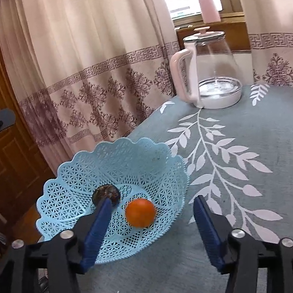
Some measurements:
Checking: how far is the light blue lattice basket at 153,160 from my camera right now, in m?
0.28m.
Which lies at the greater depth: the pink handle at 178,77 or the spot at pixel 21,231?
The spot at pixel 21,231.
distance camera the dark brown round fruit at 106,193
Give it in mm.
251mm.
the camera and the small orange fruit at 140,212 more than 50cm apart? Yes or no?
No.
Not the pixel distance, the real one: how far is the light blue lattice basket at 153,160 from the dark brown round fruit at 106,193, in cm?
9cm.
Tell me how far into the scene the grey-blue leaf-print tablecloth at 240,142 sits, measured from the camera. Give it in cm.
29cm.
